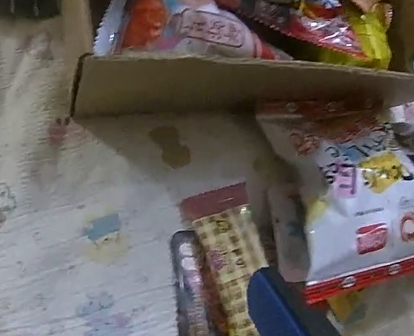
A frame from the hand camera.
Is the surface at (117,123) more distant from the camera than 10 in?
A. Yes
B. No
B.
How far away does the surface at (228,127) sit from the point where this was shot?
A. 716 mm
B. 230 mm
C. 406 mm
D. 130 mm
B.
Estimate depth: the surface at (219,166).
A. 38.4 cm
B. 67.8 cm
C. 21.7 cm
C.
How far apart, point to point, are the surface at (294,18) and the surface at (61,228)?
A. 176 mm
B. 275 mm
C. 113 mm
A.
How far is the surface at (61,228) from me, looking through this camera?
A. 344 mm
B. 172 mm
B.
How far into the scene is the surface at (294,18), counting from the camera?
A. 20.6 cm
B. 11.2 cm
A.
